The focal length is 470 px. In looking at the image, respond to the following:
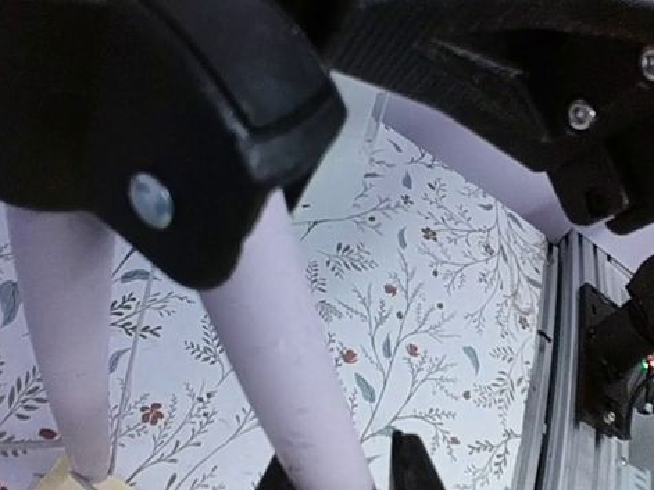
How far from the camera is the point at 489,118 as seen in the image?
8.3 cm

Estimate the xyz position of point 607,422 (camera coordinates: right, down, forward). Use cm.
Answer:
(25.9, 17.1, 36.9)

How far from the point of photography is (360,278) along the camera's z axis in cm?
38.7

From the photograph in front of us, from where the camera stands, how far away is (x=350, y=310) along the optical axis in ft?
1.18

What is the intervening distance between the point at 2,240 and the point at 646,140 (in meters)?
0.35

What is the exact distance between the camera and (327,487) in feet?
0.23

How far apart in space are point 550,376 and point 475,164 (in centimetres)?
30.8

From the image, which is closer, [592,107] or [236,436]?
[592,107]

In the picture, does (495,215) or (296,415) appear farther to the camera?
(495,215)

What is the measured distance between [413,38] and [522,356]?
1.321 ft

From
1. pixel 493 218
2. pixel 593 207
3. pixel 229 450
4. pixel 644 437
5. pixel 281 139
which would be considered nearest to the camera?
pixel 281 139

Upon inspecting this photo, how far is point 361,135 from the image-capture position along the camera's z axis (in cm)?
35.8

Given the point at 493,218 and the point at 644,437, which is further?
the point at 493,218

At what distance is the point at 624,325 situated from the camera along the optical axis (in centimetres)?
40.0

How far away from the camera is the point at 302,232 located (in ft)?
1.29

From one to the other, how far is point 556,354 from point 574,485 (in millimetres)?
138

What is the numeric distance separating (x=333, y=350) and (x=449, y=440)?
10.7 cm

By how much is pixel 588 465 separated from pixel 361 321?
242 millimetres

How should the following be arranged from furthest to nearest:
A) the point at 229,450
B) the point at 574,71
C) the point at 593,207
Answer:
the point at 229,450 > the point at 593,207 > the point at 574,71

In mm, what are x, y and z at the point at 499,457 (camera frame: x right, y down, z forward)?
(128, 163, 319)

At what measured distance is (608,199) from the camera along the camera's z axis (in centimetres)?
10.1

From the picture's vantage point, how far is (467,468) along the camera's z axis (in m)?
0.30

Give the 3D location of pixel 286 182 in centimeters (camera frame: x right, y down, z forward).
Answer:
(-0.4, -0.6, 4.3)
